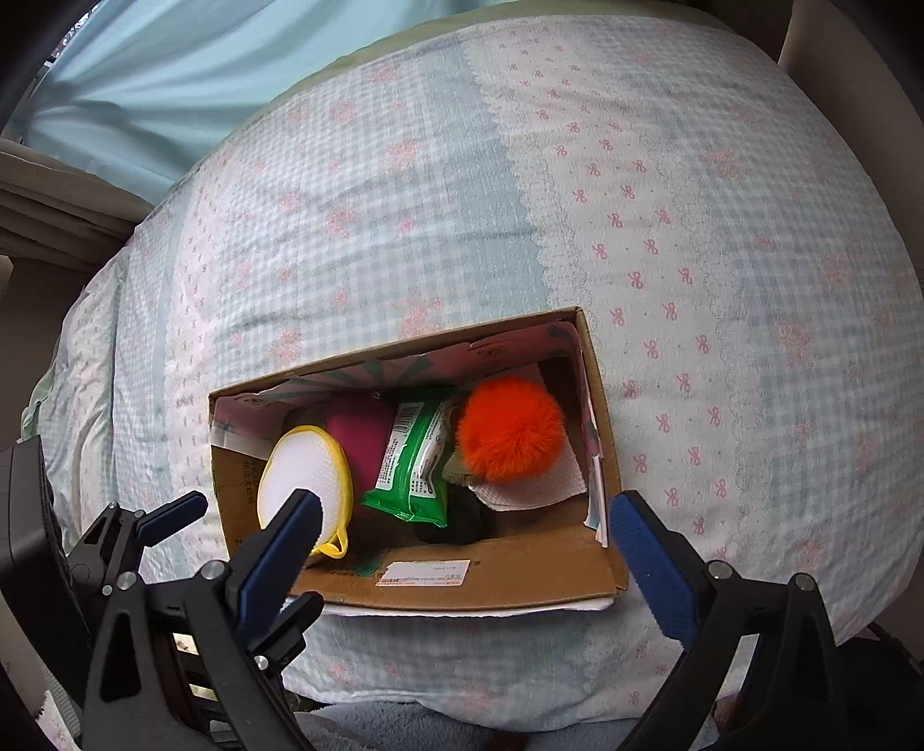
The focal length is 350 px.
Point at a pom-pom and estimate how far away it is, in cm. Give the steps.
Location: (511, 426)
Edge pixels: (457, 437), (563, 418)
Size in pixels = sqrt((563 - 457)^2 + (437 - 418)^2) = 108 px
Real size ≈ 7.0 cm
Distance from the camera = focal length * real size / size in pixels = 350 * 7.0 / 108 = 22.7 cm
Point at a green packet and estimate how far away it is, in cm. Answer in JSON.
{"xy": [409, 491], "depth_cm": 23.8}
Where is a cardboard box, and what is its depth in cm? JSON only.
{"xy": [543, 559], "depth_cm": 21.8}
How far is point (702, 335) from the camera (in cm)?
24.4
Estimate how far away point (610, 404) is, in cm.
26.7
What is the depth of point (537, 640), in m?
0.255
